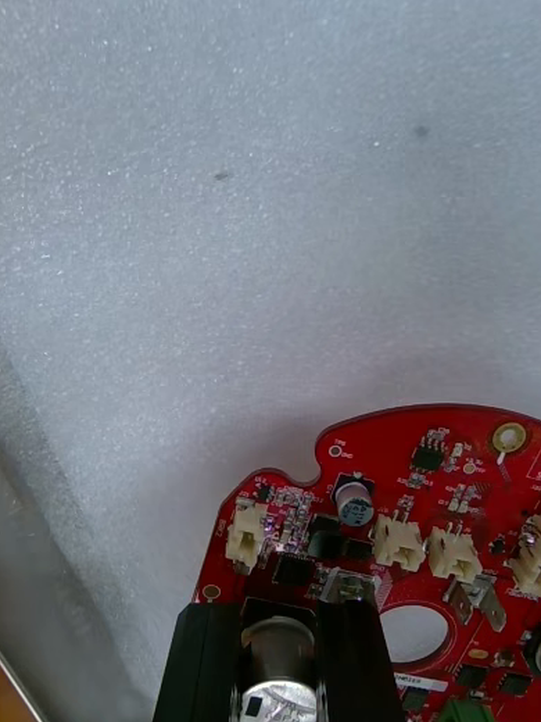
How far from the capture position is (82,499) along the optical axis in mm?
130

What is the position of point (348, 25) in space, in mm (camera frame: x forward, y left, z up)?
(102, -15, 63)

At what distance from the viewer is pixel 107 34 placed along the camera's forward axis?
0.10 meters

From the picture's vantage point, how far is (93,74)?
10.0 cm

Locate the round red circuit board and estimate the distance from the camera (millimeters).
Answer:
(432, 488), 107 millimeters

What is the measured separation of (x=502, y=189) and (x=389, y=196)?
0.084 ft

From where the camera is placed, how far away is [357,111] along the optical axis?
0.353ft

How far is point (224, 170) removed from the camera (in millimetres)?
108

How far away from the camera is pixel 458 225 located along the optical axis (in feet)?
0.39

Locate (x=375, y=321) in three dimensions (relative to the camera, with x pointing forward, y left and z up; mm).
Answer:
(123, -24, 9)

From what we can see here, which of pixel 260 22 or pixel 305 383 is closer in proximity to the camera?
pixel 260 22

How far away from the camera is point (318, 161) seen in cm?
11.0

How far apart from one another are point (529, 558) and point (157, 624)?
3.75 inches

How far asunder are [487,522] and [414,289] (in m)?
0.05

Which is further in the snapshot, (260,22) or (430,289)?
(430,289)

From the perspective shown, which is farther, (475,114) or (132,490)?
(132,490)

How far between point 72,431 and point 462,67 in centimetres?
11.2

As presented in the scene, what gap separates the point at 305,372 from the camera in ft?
0.41
